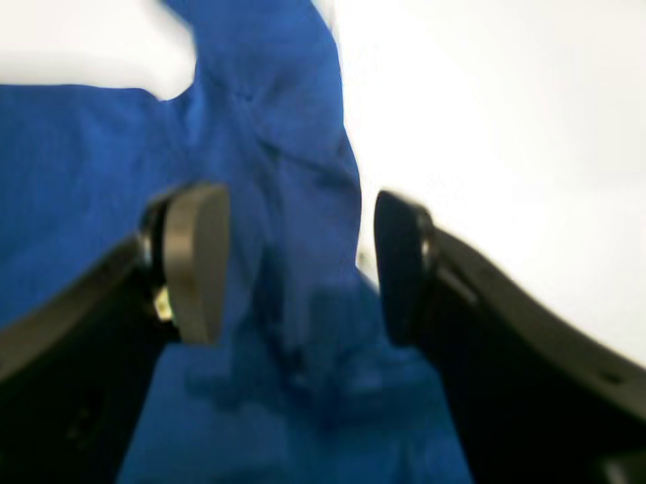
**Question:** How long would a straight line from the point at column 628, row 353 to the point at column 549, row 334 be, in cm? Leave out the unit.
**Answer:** 21.3

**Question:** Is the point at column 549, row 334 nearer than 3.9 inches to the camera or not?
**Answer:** yes

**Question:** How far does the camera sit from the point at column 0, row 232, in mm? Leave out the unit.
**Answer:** 245

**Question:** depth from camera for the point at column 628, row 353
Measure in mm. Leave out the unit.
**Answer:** 220

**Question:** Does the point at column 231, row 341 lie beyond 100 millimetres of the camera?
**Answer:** yes

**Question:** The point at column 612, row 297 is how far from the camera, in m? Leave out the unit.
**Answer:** 0.221

